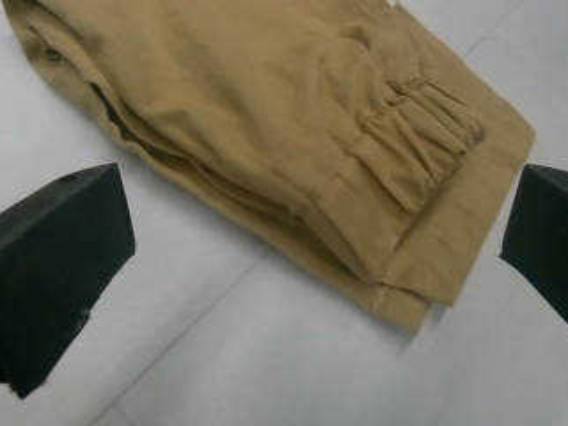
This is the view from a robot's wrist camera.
<question>camera to the spot at pixel (373,199) distance pls
[m] No need to be exact. Format: JSON</question>
<answer>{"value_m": 0.14}</answer>
<question>Which is the closer of the two, the spot at pixel (354,238) or the spot at pixel (23,205)? Format: JSON</question>
<answer>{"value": "spot at pixel (23,205)"}</answer>
<question>How far away does the gathered waistband near (410,146) sit from the point where this was shot, in m? No need to be exact. Format: JSON</question>
<answer>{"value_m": 0.15}</answer>
<question>Report the depth value at the spot at pixel (226,362). [m] No need to be exact. Format: JSON</question>
<answer>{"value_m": 0.14}</answer>
<question>Taking depth into account, what's the distance between the gathered waistband near (410,146) and the spot at pixel (373,199), in m? No need to be exact. Format: JSON</question>
<answer>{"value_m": 0.03}</answer>
<question>depth from camera for the spot at pixel (446,118)
[m] No need to be exact. Format: JSON</question>
<answer>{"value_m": 0.15}</answer>
<question>depth of the spot at pixel (327,409) relative to the spot at pixel (540,183), how much more
[m] No need to be exact. Format: JSON</question>
<answer>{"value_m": 0.06}</answer>
